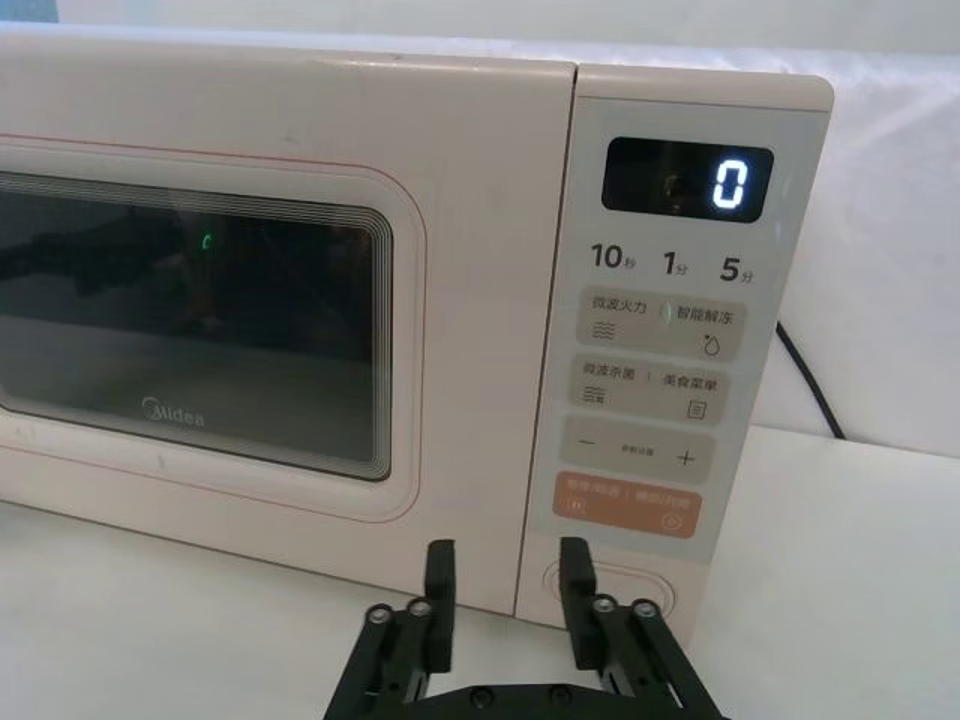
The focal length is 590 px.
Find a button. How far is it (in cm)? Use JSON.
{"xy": [627, 449], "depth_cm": 23.3}
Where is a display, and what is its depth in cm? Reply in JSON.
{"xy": [705, 180], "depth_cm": 19.2}
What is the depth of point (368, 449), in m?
0.27
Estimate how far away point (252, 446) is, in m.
0.28
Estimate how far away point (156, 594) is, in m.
0.30
